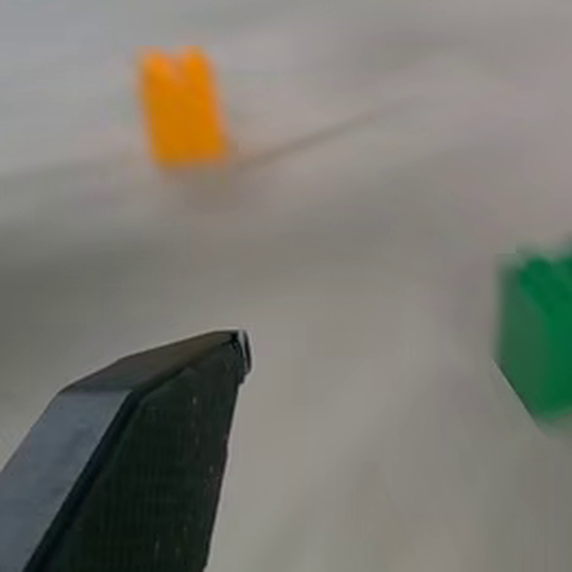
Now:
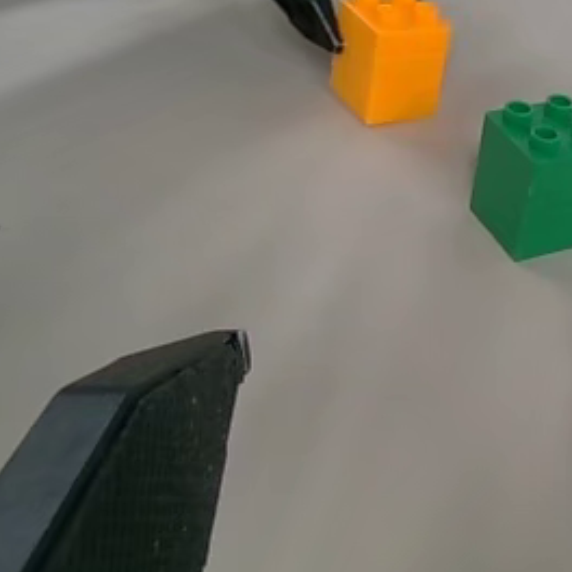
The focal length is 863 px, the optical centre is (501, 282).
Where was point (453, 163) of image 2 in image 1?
[486, 308]
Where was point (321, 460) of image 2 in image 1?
out of view
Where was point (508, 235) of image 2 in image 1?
[529, 392]
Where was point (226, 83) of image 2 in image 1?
[267, 231]
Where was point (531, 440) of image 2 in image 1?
out of view
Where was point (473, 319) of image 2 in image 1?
[480, 491]
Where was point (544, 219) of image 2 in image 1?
[567, 376]
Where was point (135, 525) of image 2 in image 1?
on the gripper
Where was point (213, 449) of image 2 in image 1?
on the gripper
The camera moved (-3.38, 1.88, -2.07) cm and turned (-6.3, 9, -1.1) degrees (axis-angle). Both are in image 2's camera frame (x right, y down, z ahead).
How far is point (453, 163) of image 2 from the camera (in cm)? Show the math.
Same point in image 1: (486, 308)
Lens distortion: small
With the camera's turn undone = (486, 308) rotated by (6.3, -9, 1.1) degrees = (349, 211)
Parallax in x = 349 - 453 = -104 px
Pixels from centre = 349 - 501 = -152 px
Depth = (focal length * move right - pixels from centre * move ahead) / parallax = (863 * (-3.38) - (-152) * (-2.07)) / (-104) = (-2916.94 - 314.64) / (-104) = -3231.58 / (-104) = 31.1 cm
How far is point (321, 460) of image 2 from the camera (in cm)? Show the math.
Same point in image 1: out of view, so can't triangulate
Depth ≈ 20.0 cm
